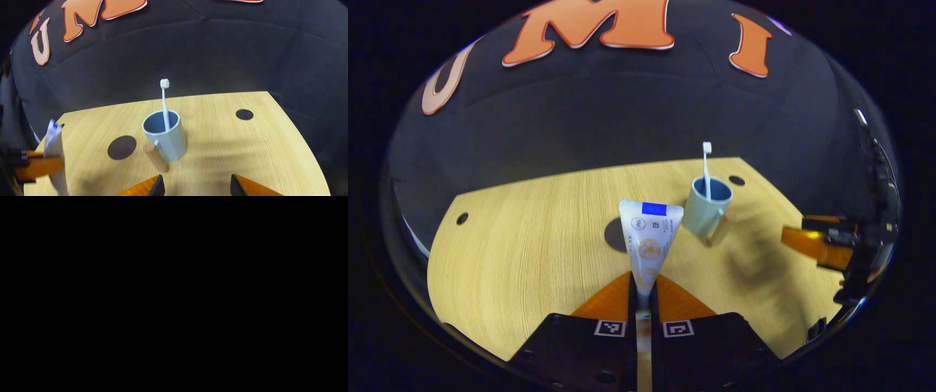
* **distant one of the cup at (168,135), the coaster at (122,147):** the coaster
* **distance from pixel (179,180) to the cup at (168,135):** 10.3cm
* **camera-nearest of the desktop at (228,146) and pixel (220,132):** the desktop at (228,146)
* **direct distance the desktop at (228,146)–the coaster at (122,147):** 27.3cm
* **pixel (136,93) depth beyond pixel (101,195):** 32.0cm
